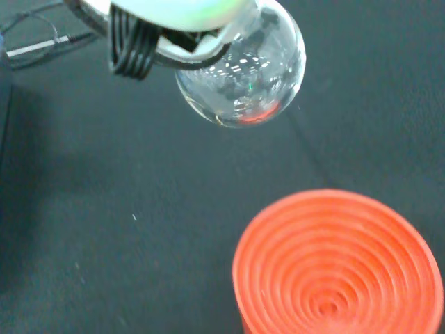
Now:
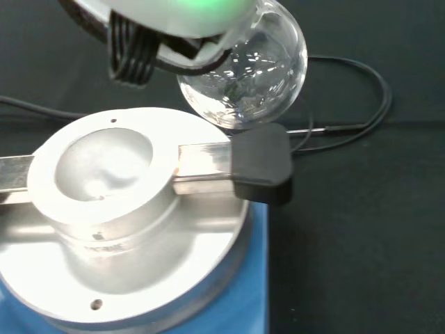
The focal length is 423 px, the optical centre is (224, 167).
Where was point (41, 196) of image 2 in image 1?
out of view
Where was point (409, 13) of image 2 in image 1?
out of view
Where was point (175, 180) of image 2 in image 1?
out of view
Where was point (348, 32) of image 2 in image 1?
out of view
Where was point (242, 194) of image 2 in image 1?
out of view
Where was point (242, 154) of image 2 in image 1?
out of view
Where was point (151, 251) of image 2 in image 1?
out of view
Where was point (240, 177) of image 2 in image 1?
out of view
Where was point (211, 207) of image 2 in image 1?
out of view
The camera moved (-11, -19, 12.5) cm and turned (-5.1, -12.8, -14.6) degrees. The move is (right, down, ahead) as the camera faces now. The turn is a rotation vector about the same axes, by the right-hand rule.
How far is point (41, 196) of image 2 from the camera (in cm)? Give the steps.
Same point in image 1: out of view, so can't triangulate
Depth ≈ 21.0 cm
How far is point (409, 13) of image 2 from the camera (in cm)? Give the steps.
Same point in image 1: out of view, so can't triangulate
Depth ≈ 49.1 cm
